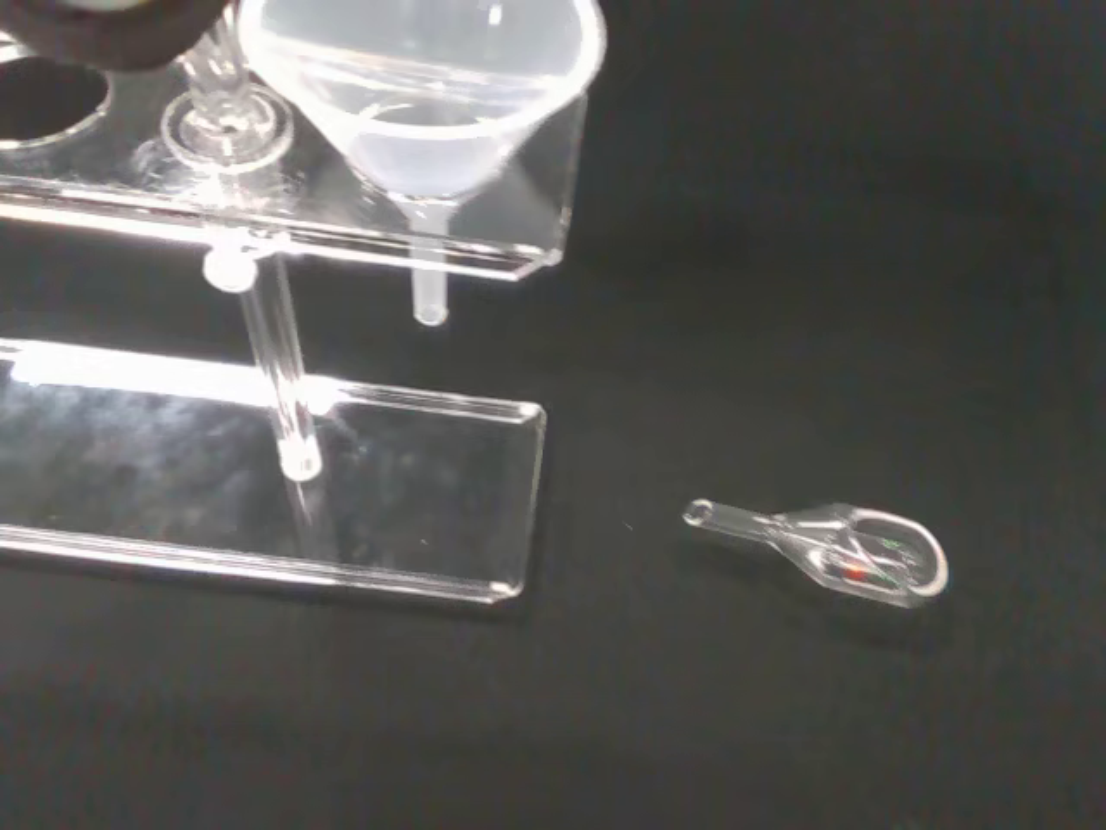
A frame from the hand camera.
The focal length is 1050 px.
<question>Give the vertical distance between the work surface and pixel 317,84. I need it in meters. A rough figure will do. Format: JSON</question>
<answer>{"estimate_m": 0.20}</answer>
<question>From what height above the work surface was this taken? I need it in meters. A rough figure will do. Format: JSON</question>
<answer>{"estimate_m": 0.39}</answer>
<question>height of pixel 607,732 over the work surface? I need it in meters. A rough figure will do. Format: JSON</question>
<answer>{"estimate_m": 0.00}</answer>
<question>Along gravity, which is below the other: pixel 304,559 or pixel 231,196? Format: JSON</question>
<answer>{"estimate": "pixel 304,559"}</answer>
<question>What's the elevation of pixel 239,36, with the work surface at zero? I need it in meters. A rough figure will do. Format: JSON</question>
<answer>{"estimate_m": 0.21}</answer>
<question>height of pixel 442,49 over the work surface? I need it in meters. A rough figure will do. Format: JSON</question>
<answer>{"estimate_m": 0.20}</answer>
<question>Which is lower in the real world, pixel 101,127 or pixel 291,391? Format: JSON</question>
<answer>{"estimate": "pixel 291,391"}</answer>
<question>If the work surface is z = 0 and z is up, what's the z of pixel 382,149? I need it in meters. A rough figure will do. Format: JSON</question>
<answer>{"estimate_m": 0.21}</answer>
